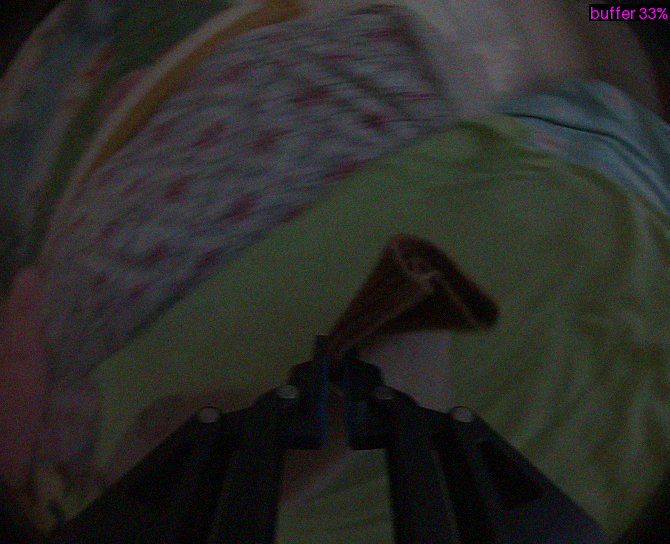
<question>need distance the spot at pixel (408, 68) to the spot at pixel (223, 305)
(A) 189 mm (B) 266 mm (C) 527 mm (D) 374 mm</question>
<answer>C</answer>
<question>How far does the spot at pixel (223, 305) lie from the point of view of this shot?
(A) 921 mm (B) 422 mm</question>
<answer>B</answer>
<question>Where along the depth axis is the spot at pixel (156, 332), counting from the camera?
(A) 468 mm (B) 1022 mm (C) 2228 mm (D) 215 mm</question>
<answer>A</answer>
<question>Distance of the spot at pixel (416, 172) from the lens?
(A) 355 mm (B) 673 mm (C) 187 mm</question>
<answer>A</answer>
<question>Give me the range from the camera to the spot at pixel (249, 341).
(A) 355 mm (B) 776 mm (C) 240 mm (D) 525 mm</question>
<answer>A</answer>
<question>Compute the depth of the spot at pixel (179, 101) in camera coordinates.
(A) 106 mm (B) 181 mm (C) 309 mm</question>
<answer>C</answer>
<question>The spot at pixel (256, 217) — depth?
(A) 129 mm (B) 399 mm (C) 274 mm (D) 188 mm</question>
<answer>B</answer>
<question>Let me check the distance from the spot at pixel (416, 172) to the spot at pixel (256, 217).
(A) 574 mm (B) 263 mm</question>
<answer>B</answer>
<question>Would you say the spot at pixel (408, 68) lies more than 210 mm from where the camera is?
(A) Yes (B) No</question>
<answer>A</answer>
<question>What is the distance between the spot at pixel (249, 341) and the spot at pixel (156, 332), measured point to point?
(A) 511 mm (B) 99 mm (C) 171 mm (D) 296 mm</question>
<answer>D</answer>
